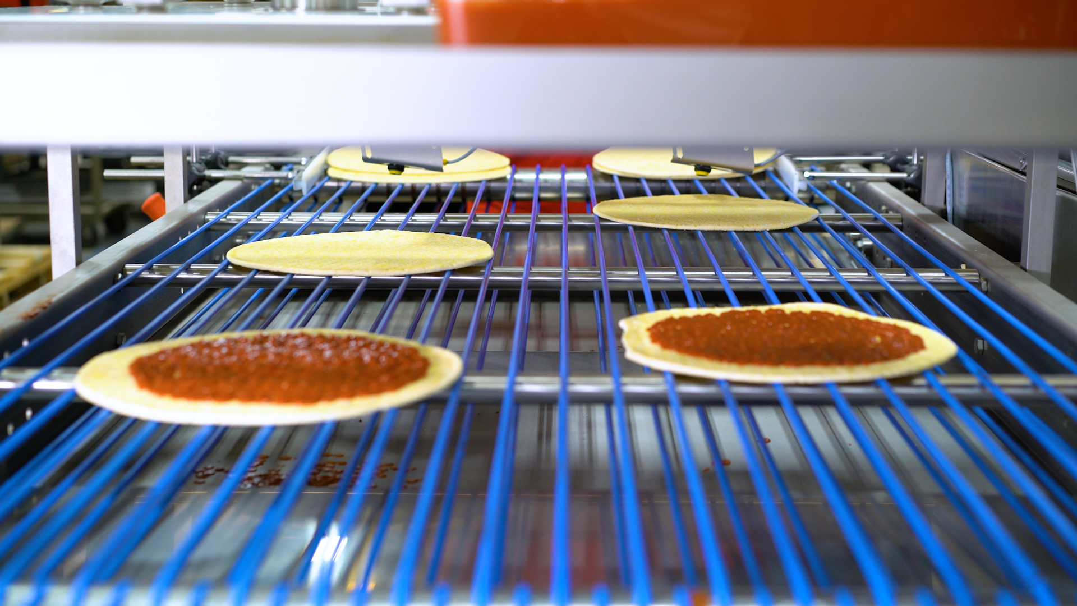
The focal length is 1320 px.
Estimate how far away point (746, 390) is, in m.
1.07
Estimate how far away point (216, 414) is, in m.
1.03
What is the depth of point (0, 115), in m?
0.82
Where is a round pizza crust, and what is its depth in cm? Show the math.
Pixel: (155, 407)
Edges: (78, 390), (462, 371)
Span in pixels = √((462 - 78)² + (390 - 371)²) = 384 px
Real span ≈ 30.4 cm
Distance from the camera = focal length · real span / span in pixels = 1320 · 30.4 / 384 = 104.5 cm
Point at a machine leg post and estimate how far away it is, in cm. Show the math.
Pixel: (64, 209)
Edges: (61, 146), (65, 273)
Span in pixels = √((65 - 61)² + (273 - 146)²) = 127 px
Real span ≈ 13.6 cm
Distance from the camera = focal length · real span / span in pixels = 1320 · 13.6 / 127 = 141.4 cm
